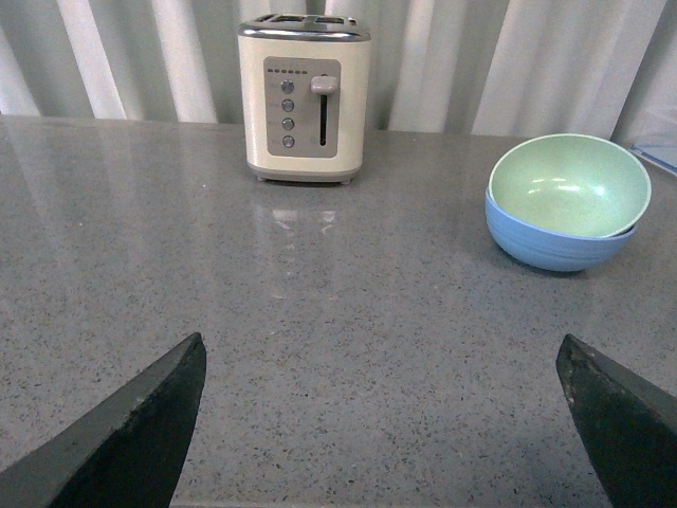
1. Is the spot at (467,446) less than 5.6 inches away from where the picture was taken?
no
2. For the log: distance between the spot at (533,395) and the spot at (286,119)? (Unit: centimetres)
37.8 centimetres
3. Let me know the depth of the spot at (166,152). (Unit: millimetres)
655 millimetres
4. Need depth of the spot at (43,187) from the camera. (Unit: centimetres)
52.8 centimetres
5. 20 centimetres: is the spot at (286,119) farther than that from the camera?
yes
